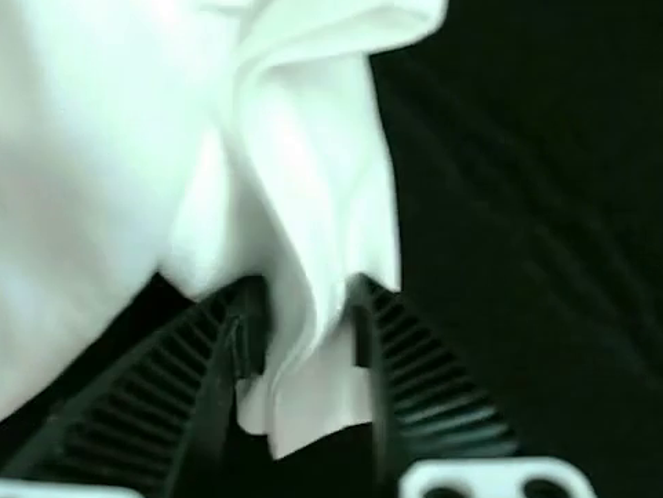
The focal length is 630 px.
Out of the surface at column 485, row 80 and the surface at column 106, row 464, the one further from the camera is the surface at column 485, row 80.
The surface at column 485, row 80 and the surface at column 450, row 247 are 2.0in apart.
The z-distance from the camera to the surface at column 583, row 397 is 7.8in.
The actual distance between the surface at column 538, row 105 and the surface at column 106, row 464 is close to 6.0in.
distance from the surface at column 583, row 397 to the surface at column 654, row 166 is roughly 2.9in
